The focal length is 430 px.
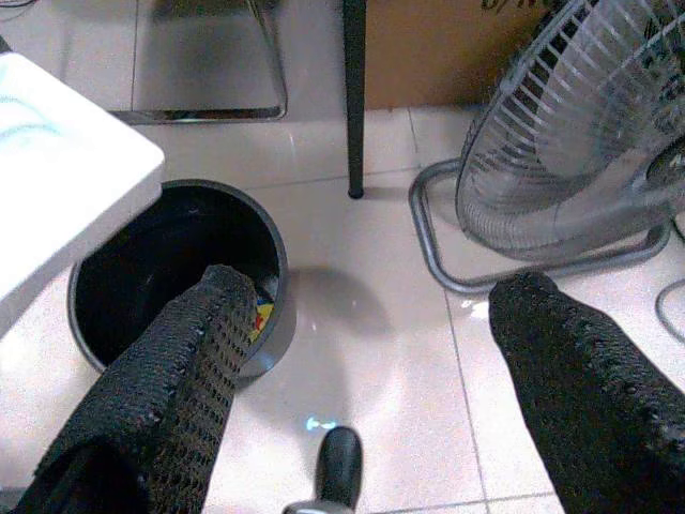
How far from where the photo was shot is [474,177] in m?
0.443

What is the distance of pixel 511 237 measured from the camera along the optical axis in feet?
1.758

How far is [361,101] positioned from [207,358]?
561 mm

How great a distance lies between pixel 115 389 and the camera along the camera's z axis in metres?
0.061

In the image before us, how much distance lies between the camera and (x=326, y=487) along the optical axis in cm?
61.4

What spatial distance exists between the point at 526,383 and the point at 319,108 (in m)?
0.859

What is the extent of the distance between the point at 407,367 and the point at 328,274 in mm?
208

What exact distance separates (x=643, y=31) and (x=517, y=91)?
94 mm

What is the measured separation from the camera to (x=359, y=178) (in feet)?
2.453

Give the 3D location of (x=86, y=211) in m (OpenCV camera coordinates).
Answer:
(-0.153, -0.025, 0.258)

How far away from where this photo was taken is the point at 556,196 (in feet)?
1.557

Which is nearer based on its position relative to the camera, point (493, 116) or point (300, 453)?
point (493, 116)

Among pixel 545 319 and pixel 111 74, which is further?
pixel 111 74

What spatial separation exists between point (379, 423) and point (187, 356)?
67.9 cm

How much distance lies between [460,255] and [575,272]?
196mm

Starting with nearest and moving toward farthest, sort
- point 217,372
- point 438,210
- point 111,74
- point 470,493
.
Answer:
point 217,372, point 470,493, point 438,210, point 111,74

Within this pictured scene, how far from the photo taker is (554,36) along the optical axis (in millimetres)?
320

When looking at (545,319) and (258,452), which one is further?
(258,452)

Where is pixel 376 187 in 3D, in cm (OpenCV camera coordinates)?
(6.6, -12.4, 81.7)

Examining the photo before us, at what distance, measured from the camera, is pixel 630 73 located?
0.351m

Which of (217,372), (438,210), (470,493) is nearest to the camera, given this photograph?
(217,372)

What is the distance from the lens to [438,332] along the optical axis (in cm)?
72.9

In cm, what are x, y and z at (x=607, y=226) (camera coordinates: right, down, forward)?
(32.8, -3.4, 52.8)
